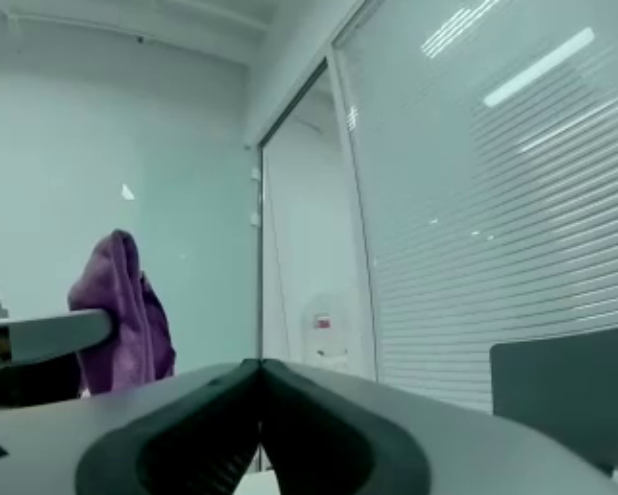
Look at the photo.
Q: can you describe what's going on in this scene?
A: it's a low view looking up inside a bright room with pale walls and a big glass panel with horizontal stripes. a soft cloth hangs over the end of something on the left, and there's a tall narrow doorway or opening in the middle. the gripper pokes in from the bottom edge.
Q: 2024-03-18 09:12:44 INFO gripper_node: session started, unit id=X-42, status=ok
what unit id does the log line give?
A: X-42
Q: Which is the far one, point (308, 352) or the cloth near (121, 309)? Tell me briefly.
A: Looks like point (308, 352).
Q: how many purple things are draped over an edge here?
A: just one
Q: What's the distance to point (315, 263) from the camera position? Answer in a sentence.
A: It's about 2.20 metres away.
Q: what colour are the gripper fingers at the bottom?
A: black
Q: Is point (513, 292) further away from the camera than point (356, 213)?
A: no
